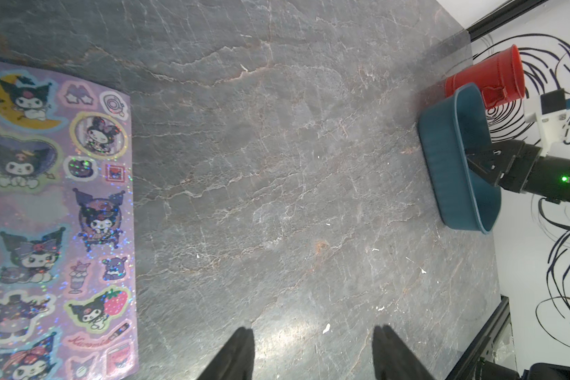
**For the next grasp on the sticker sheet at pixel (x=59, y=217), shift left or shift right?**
left

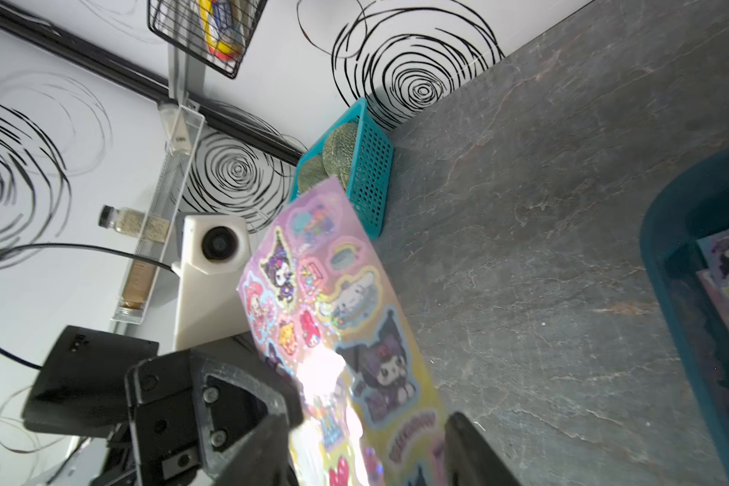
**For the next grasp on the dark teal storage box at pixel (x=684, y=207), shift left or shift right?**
right

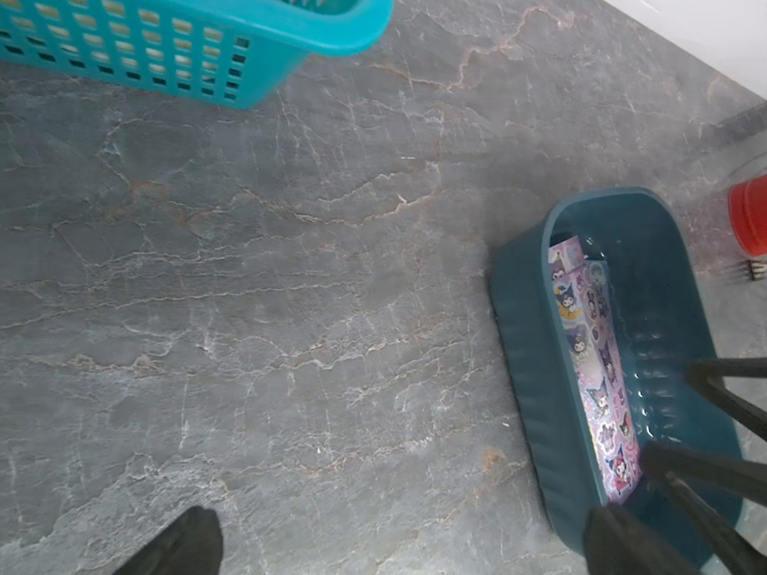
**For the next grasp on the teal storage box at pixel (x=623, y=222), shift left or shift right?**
right

